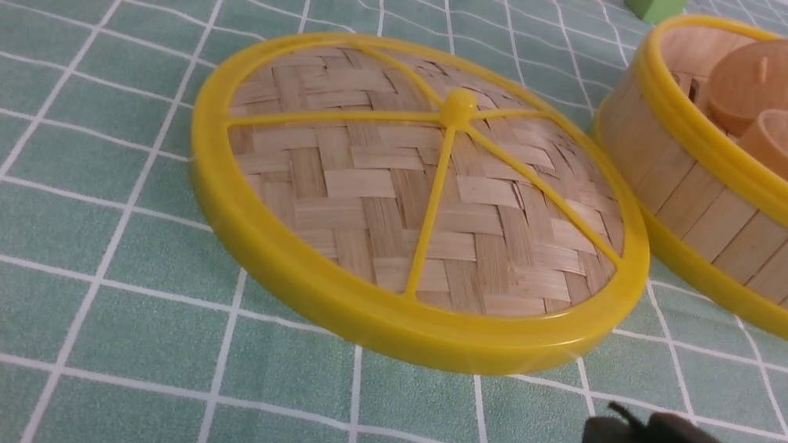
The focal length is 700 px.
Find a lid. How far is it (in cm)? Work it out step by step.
Position in the image: (419, 195)
Edge pixels: (193, 115), (641, 294)
Span in pixels = sqrt((641 - 193)^2 + (294 - 115)^2) = 482 px
Physical span: about 20.9 cm
Distance = focal length * physical span / span in pixels = 700 * 20.9 / 482 = 30.4 cm
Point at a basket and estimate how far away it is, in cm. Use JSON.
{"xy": [732, 187], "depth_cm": 32.3}
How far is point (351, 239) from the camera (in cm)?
26.9
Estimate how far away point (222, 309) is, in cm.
25.5
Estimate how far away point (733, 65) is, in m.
0.426
